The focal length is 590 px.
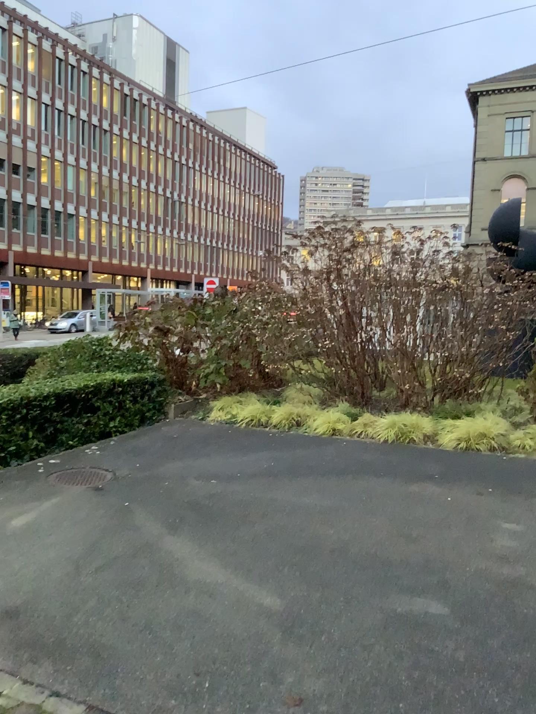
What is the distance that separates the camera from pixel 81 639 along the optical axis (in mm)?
2904

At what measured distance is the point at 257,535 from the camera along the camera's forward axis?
433 centimetres

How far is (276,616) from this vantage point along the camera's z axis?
3162mm

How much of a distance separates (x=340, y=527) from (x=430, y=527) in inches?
26.6

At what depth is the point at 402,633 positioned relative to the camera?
3004 millimetres

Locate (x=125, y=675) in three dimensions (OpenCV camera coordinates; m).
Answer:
(-0.62, 1.43, 2.61)

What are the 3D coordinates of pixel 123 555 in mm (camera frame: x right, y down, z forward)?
(-956, 1367, 3941)

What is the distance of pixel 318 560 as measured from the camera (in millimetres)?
3895

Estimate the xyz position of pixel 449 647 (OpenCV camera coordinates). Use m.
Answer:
(0.89, 1.45, 2.89)

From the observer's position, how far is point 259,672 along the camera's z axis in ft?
8.69

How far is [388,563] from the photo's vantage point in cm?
385

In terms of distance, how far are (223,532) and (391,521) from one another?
1305 millimetres

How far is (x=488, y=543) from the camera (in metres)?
4.20

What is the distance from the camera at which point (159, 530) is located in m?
4.41
